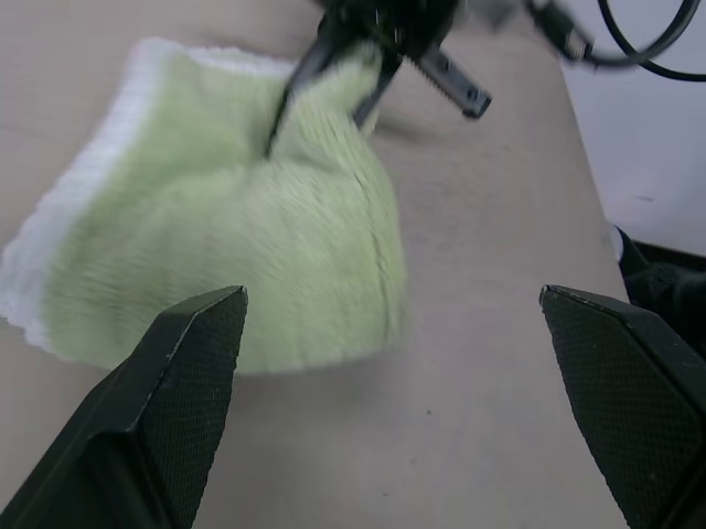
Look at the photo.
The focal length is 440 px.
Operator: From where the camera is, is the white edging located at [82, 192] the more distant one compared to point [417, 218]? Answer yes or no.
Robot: no
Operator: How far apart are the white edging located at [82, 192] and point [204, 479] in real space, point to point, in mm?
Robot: 107
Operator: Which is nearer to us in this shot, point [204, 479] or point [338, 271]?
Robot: point [204, 479]
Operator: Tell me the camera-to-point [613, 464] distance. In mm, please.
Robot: 74
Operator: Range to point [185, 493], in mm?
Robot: 68
